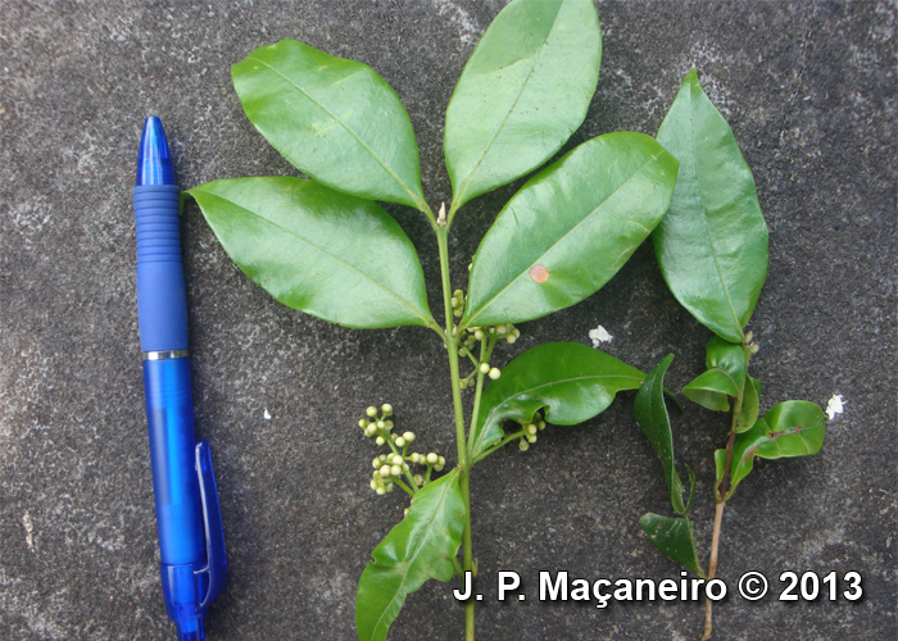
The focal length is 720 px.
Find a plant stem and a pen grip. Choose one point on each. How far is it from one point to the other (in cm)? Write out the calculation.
Plant stem: at (458, 414), depth ≈ 18.1 cm
Pen grip: at (159, 269), depth ≈ 19.1 cm
Offset across the image ≈ 8.7 cm
Depth offset = 19.1 - 18.1 = 1.0 cm
Straight-line distance = √(offset across the image² + depth offset²) = √(8.7² + 1.0²) = 8.8 cm
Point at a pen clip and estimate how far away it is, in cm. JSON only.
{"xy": [211, 527], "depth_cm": 19.7}
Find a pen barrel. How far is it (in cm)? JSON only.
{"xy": [175, 462], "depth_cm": 19.4}
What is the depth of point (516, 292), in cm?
17.5
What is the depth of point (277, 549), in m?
0.202
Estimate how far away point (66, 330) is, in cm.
20.2
